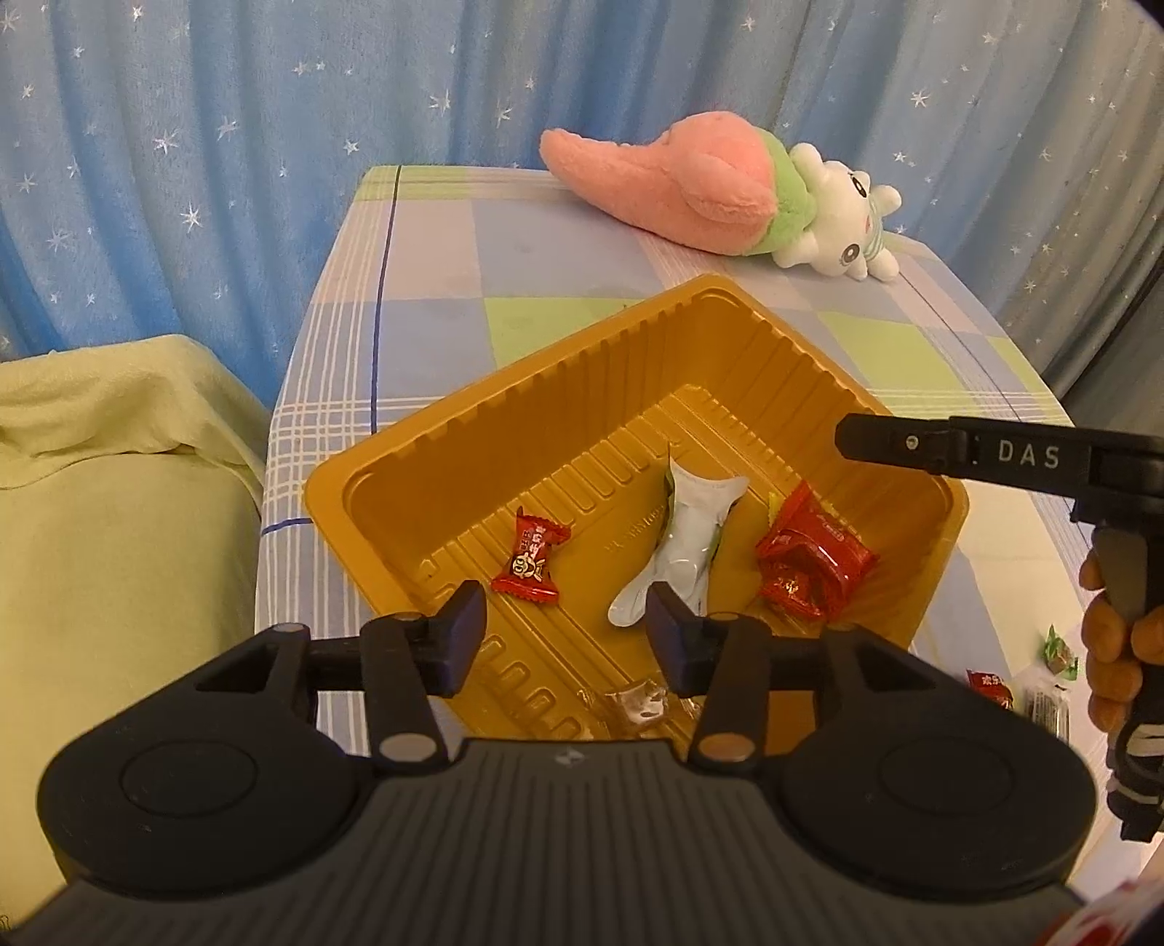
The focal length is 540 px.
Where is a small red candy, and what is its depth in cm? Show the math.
Position in the image: (531, 559)
Edge pixels: (521, 599), (549, 520)
Span in pixels = sqrt((549 - 521)^2 + (599 - 520)^2) = 84 px
Real span ≈ 3.8 cm
Depth = focal length * real span / span in pixels = 540 * 3.8 / 84 = 24.4 cm
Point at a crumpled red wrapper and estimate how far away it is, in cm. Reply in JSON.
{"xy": [812, 556], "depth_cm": 24.8}
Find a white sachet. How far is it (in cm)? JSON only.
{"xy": [689, 537], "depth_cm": 25.0}
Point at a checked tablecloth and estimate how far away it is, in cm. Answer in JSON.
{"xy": [436, 247], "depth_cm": 41.3}
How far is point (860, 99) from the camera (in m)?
0.564
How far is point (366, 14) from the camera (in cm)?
39.7
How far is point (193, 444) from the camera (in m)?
0.604
